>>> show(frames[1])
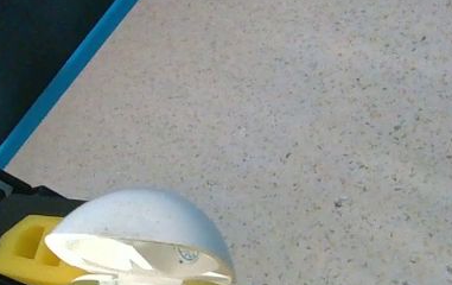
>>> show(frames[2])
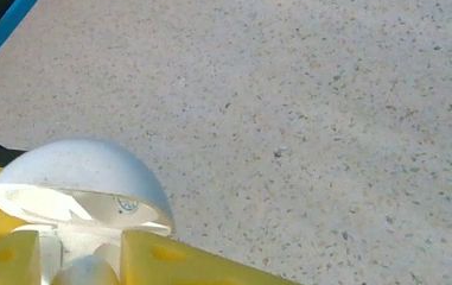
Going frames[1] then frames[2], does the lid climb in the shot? yes
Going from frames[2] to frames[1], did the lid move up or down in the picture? down
